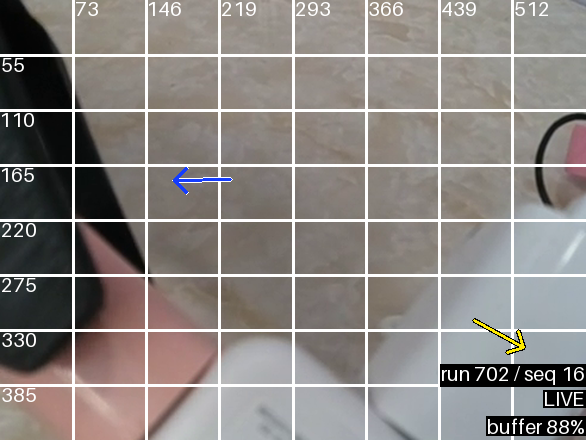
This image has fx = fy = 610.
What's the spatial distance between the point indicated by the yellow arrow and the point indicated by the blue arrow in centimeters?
30.0
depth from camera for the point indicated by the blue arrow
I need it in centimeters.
36.3
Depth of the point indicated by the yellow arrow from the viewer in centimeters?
8.5
